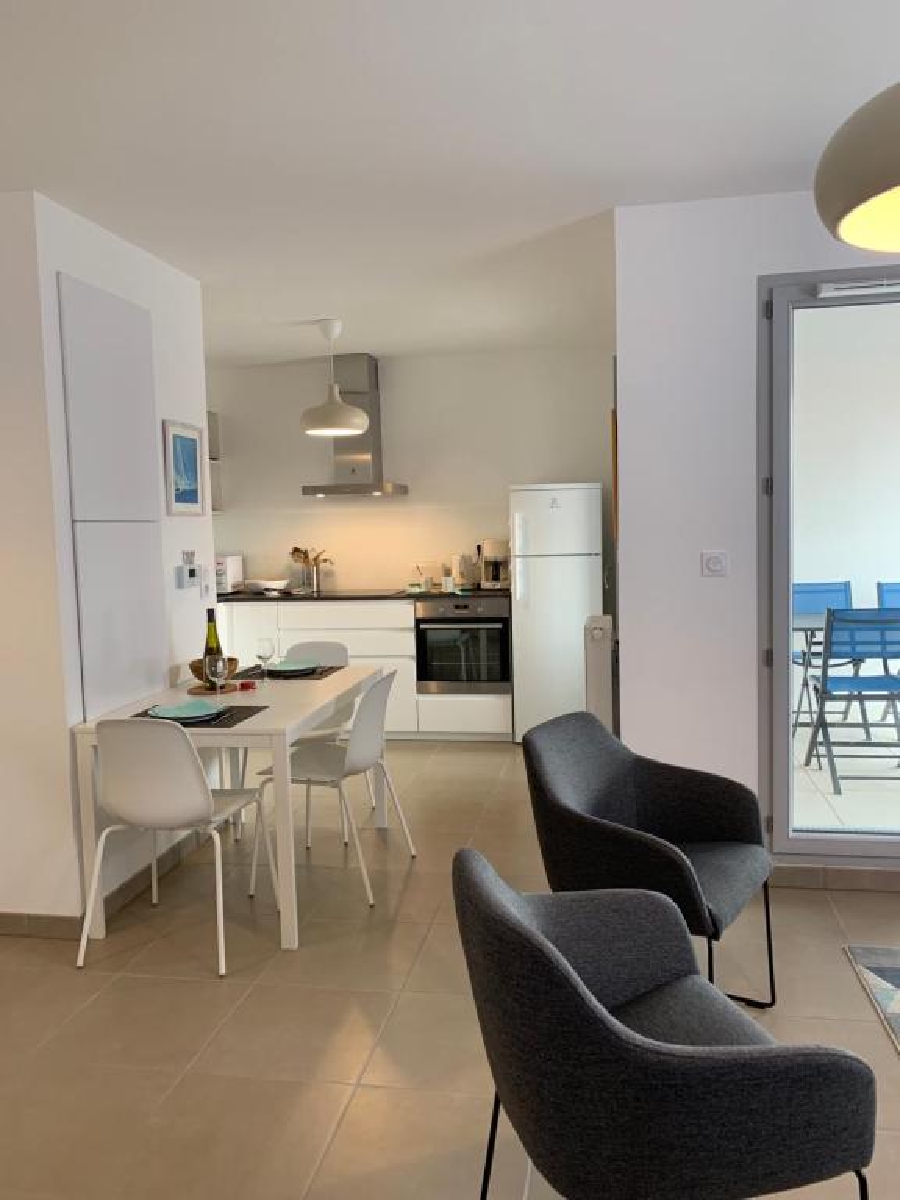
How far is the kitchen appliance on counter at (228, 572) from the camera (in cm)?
678.9
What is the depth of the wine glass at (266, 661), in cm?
404.7
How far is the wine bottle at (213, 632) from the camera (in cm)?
397.7
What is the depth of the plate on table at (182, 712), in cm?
345.5
